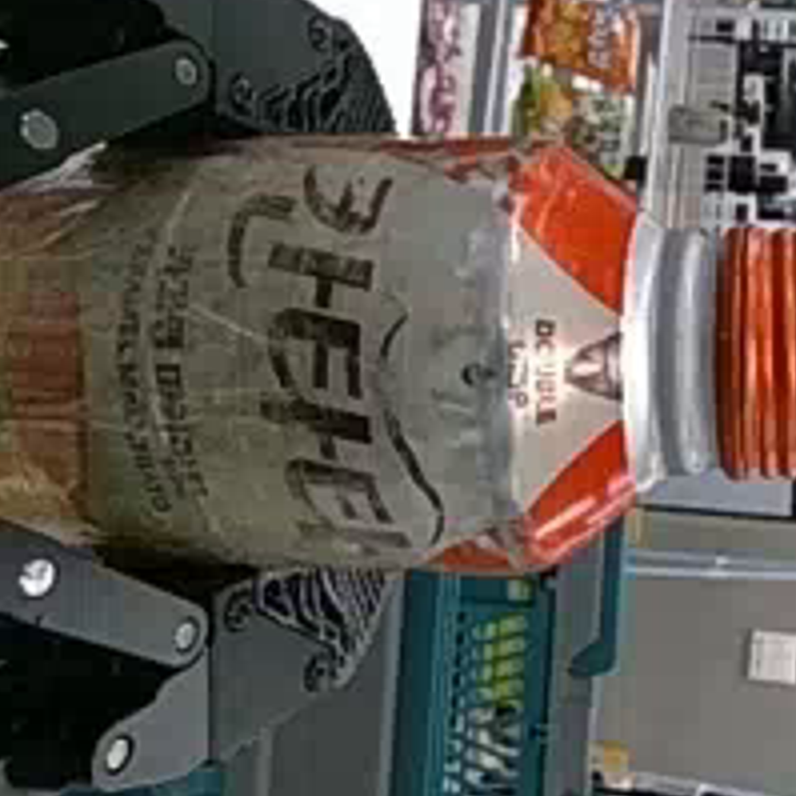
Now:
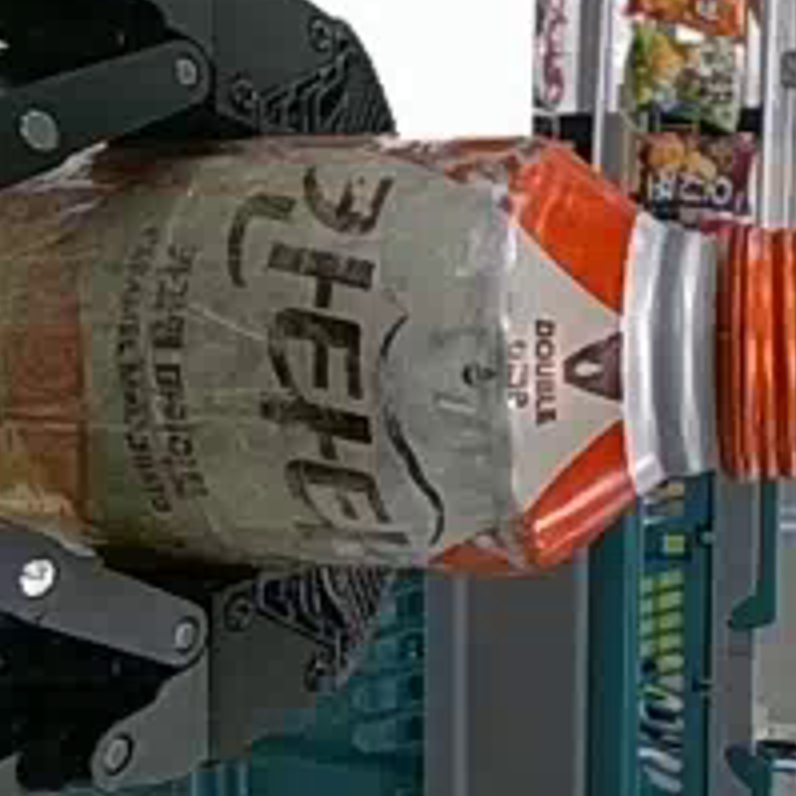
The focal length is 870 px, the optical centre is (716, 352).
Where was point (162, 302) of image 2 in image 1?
moved
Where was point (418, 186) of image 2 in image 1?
moved
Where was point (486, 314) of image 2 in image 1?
moved
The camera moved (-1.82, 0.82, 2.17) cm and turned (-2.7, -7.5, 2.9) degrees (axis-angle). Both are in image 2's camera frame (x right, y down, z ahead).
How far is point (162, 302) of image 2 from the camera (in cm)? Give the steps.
In image 1: it moved, so can't triangulate
Estimated depth ≈ 11.8 cm
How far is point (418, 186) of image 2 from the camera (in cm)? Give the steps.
In image 1: it moved, so can't triangulate
Estimated depth ≈ 11.4 cm
